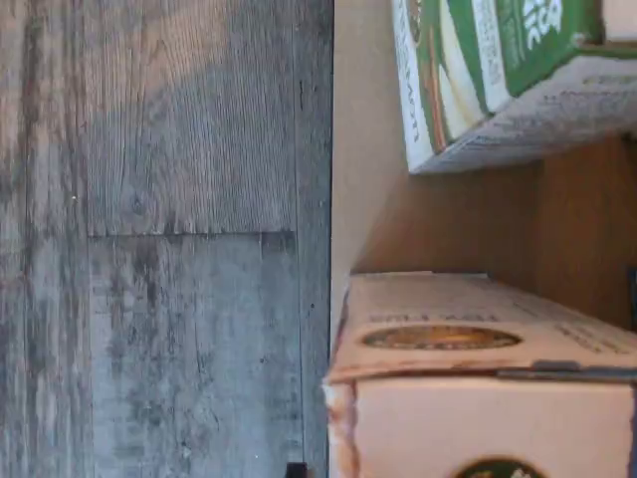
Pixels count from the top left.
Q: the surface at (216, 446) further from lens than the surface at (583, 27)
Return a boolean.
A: True
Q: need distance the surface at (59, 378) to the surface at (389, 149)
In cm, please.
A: 25.7 cm
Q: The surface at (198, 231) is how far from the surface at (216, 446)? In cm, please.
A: 13.6 cm
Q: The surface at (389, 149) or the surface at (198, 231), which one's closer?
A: The surface at (389, 149)
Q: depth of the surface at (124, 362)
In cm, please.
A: 38.2 cm
